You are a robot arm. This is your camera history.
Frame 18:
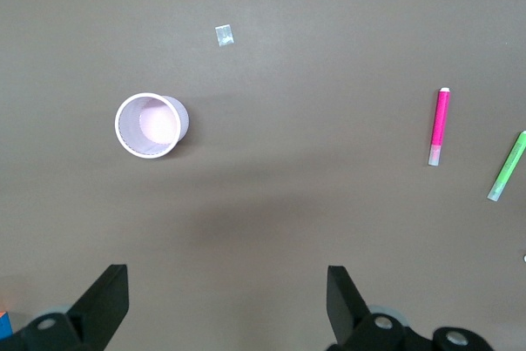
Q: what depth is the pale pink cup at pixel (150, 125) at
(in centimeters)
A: 55.3 cm
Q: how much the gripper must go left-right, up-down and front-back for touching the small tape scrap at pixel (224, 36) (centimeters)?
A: Left 3.2 cm / up 20.3 cm / forward 39.3 cm
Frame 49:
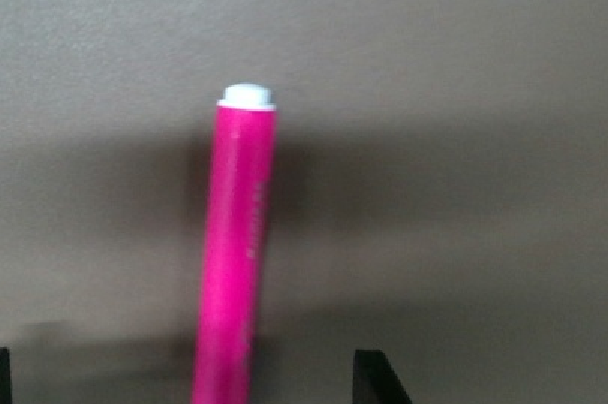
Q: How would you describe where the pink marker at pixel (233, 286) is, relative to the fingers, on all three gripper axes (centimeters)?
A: Right 1.4 cm / up 2.6 cm / back 0.9 cm
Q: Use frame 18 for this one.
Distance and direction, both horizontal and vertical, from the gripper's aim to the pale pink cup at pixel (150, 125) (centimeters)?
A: Left 15.4 cm / up 6.0 cm
